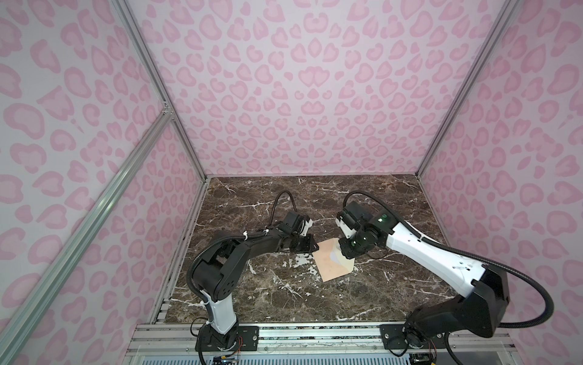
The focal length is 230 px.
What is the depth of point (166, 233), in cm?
96.0
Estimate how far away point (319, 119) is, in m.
1.03
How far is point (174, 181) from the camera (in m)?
1.03
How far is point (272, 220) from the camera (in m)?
0.78
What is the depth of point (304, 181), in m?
1.21
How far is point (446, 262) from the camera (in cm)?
45.5
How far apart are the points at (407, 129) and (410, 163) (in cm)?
22.9
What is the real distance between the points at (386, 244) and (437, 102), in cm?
75.8
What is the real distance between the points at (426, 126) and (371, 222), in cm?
75.4
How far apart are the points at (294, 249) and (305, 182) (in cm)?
47.4
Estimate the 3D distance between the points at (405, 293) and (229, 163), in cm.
100.3
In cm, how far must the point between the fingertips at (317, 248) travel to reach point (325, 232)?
11.4
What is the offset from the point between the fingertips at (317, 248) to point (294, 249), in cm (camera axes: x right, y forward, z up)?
-8.7, -10.4, 1.9
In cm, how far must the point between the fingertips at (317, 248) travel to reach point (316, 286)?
14.2
